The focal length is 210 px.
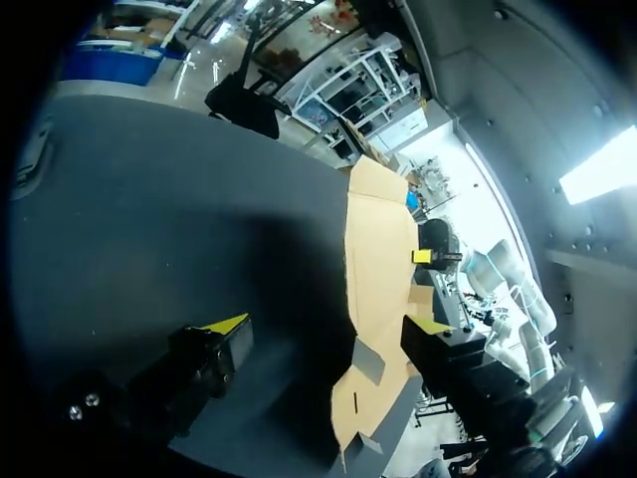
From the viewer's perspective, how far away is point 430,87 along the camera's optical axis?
10.131 feet

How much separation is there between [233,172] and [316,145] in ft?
9.830

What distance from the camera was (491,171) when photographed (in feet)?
10.607

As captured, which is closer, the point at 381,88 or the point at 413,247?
the point at 413,247

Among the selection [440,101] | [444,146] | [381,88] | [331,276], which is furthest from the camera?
[444,146]

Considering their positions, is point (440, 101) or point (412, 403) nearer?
point (412, 403)

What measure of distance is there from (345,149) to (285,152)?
3.430 m

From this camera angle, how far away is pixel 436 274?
1.364 meters

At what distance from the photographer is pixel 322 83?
2212 millimetres

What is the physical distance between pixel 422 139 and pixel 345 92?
2.398 m

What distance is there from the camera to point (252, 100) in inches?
43.24

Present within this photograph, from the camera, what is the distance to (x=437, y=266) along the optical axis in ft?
1.307

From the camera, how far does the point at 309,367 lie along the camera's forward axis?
22.7 cm

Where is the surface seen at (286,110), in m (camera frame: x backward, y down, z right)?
(-1.011, -0.788, -0.239)

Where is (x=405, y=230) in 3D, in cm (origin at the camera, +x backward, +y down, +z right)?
(-32.4, -2.6, 12.6)

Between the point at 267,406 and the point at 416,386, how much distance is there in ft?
1.415

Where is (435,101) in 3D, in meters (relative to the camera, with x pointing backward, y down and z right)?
(-3.443, -3.299, 2.446)

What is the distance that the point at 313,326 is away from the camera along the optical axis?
0.879 feet

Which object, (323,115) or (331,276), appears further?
(323,115)

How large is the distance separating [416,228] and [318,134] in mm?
1629

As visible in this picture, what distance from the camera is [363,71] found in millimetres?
2153

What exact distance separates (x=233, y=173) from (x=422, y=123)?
176.10 inches

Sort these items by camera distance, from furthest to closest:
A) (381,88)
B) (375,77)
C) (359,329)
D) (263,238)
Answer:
1. (381,88)
2. (375,77)
3. (263,238)
4. (359,329)
